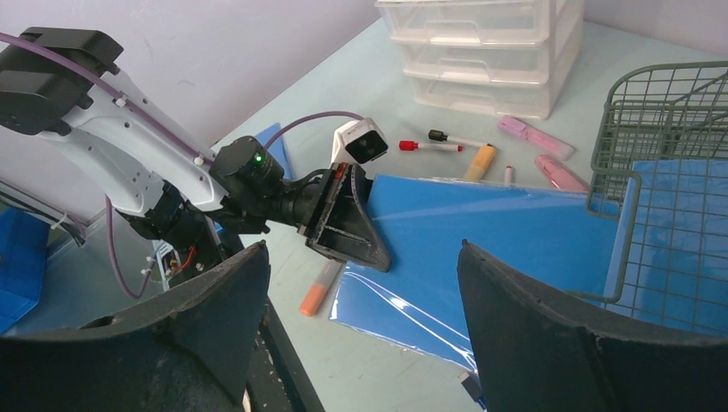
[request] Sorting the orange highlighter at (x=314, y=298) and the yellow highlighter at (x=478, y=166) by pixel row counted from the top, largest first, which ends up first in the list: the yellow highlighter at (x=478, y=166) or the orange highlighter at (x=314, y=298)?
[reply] the orange highlighter
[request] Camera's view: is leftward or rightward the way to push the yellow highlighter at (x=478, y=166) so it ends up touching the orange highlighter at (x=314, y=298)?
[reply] leftward
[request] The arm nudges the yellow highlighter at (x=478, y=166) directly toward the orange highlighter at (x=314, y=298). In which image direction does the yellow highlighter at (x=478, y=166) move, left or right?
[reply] left
